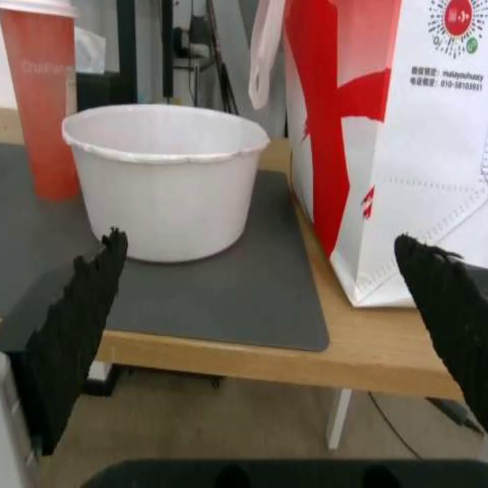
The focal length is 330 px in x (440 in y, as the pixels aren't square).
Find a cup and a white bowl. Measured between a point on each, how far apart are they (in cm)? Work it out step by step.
Cup: pixel (38, 28), depth ≈ 35.8 cm
White bowl: pixel (167, 171), depth ≈ 29.3 cm
Difference across the image ≈ 20.2 cm
Depth difference = 35.8 - 29.3 = 6.5 cm
Total distance = sqrt(difference across the image^2 + depth difference^2) = sqrt(20.2^2 + 6.5^2) = 21.2 cm
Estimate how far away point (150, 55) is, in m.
1.358
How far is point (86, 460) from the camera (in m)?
0.996
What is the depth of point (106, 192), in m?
0.314
